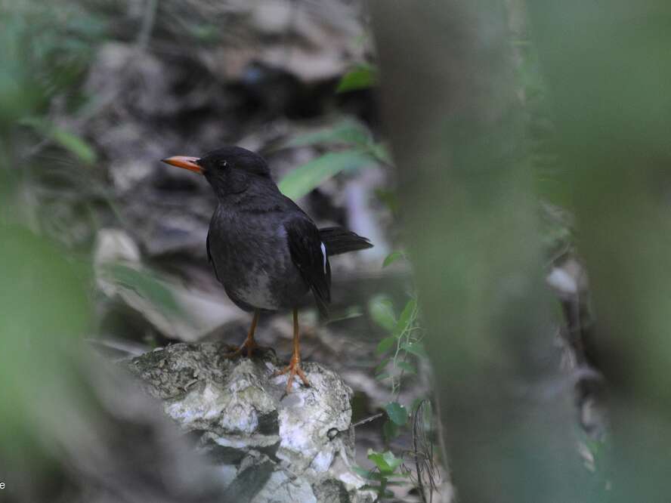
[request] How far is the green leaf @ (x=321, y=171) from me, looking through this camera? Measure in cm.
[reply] 76.5 cm
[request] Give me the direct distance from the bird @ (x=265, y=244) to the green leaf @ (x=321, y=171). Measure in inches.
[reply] 4.1 in
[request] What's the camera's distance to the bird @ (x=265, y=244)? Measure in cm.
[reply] 67.9 cm
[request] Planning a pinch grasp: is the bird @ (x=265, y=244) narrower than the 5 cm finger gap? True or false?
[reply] False
